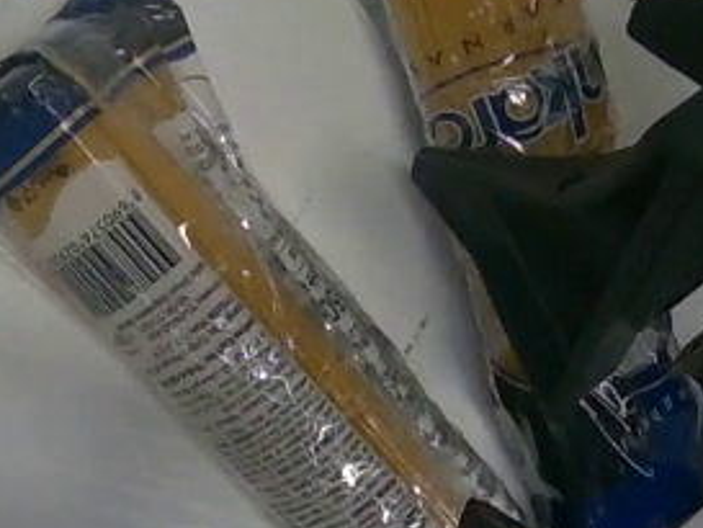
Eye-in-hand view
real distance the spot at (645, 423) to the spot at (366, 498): 9cm
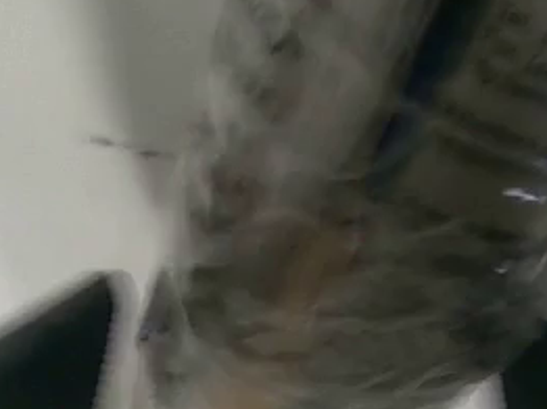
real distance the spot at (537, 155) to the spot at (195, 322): 6cm
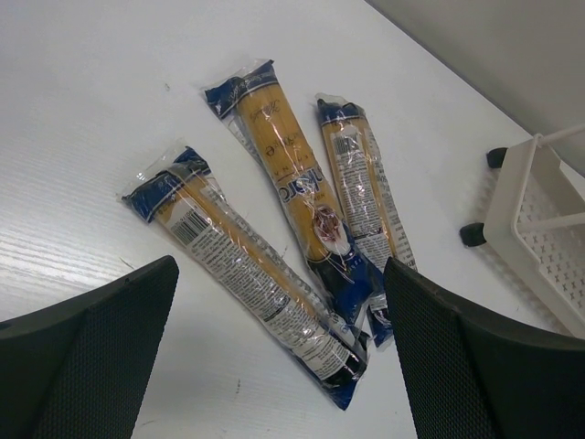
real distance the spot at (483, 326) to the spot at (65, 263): 29cm
